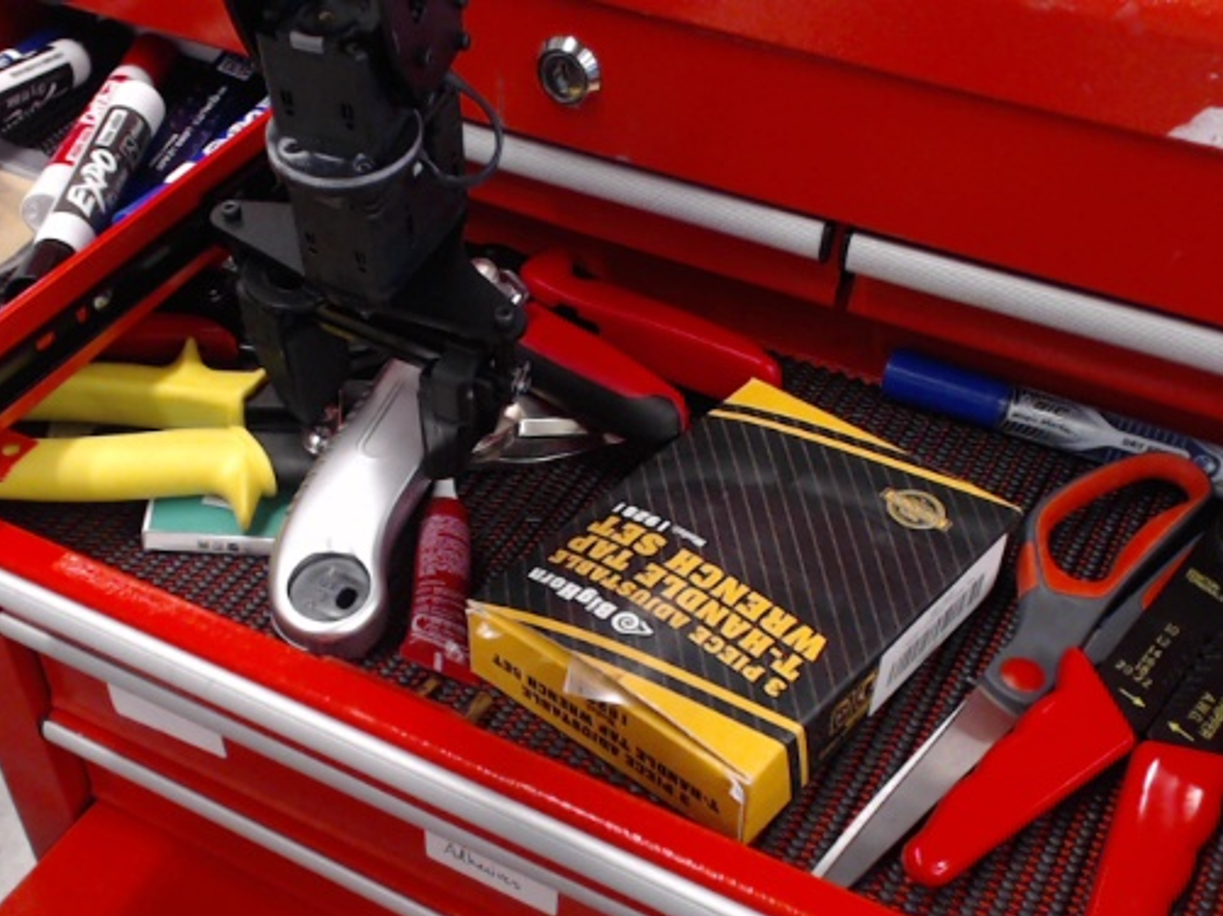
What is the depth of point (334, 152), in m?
0.370
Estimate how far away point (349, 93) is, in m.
0.353
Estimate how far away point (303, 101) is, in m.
0.360
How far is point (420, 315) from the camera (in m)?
0.403
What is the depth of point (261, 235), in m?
0.421
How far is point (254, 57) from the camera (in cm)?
36.5
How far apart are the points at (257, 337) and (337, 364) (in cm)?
4.0
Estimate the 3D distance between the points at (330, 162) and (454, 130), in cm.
4.5
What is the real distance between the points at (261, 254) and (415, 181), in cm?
6.4
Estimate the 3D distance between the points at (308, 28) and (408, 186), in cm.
5.4
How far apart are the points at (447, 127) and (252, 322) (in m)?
0.087
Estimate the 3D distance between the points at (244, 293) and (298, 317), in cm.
2.0
